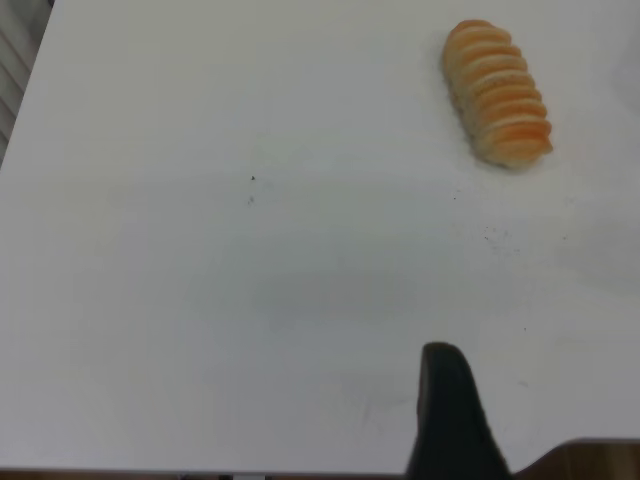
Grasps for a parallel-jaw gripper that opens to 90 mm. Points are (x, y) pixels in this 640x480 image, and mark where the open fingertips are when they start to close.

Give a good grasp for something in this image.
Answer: [[449, 115], [537, 82]]

